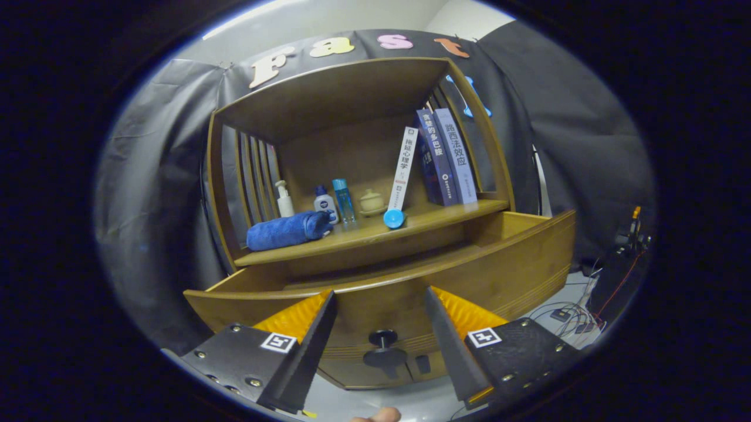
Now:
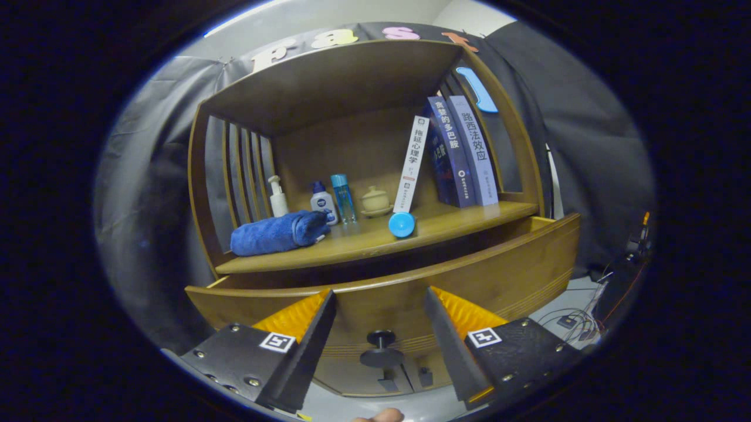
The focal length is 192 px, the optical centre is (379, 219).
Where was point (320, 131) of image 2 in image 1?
[320, 139]
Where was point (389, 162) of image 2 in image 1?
[384, 167]
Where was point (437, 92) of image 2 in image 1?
[426, 103]
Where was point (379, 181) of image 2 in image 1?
[375, 184]
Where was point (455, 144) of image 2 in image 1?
[439, 152]
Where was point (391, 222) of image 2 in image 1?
[385, 216]
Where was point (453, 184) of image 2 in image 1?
[438, 186]
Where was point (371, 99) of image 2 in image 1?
[366, 110]
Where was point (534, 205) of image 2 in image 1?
[505, 201]
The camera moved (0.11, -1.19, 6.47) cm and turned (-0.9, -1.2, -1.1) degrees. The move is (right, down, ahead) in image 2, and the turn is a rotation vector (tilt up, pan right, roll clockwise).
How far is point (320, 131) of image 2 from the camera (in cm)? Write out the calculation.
In image 1: (320, 139)
Lens distortion: too large to triangulate
Estimated depth ≈ 51.9 cm
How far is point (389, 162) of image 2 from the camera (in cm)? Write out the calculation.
In image 1: (384, 167)
Lens distortion: too large to triangulate
Estimated depth ≈ 54.3 cm
